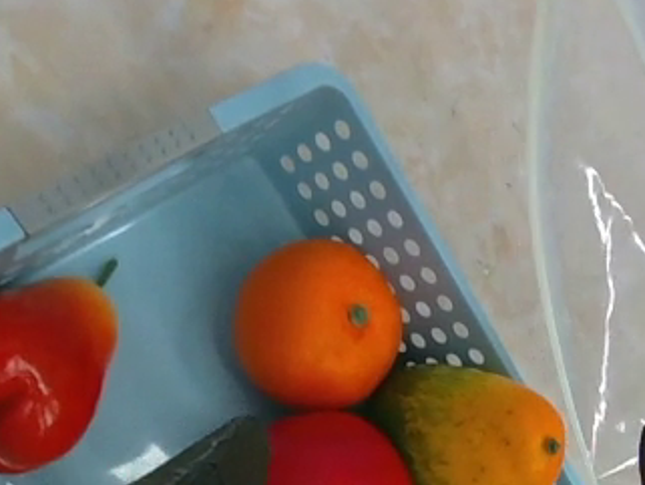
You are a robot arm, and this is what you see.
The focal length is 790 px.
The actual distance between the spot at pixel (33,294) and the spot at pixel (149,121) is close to 114 millimetres.
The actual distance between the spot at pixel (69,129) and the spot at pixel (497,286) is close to 246 millimetres.
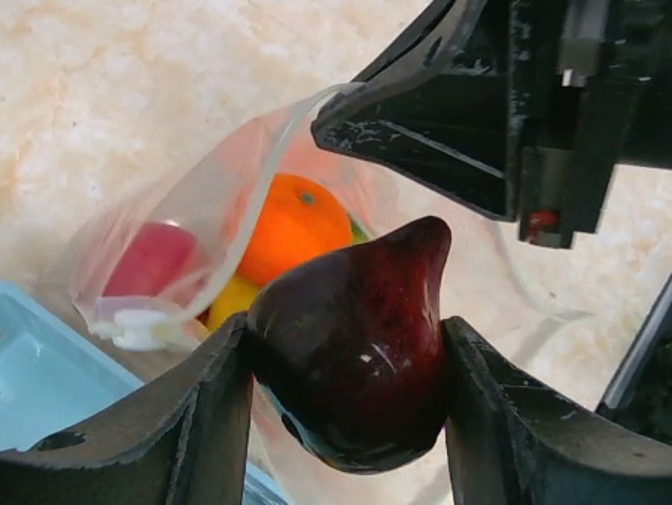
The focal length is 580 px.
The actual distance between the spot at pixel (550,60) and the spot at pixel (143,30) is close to 430 millimetres.
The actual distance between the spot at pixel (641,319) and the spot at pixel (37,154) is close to 523 millimetres.
